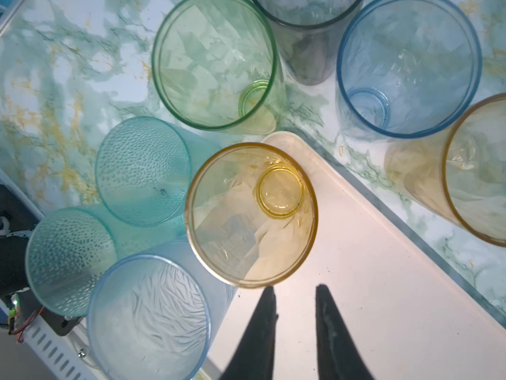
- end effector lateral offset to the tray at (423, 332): 6 inches to the right
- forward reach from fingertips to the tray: 4 inches
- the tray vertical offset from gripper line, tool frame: 8 inches down
